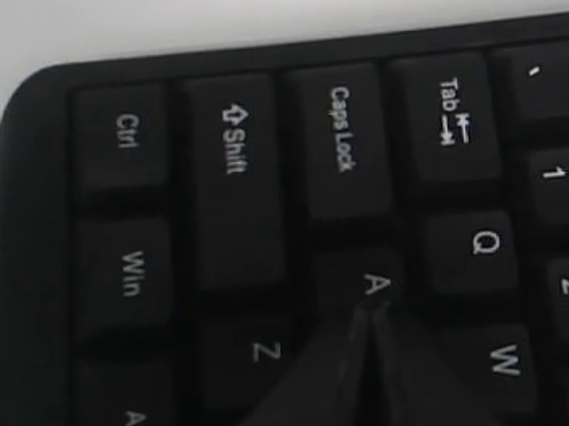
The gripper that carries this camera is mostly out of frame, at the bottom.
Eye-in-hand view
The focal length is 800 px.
Tell the distance of the fingers tips to the key at (376,284).
A) 43 millimetres B) 20 millimetres
Answer: B)
